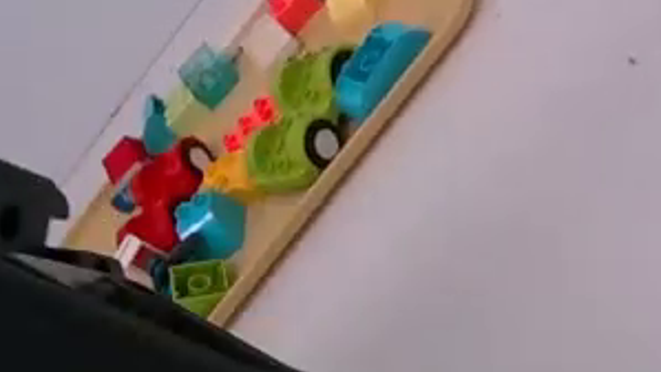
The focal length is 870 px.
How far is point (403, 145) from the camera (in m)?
0.470
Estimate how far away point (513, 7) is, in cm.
46.1
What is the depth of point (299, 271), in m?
0.477
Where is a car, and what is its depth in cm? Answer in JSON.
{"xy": [390, 47], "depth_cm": 48.1}
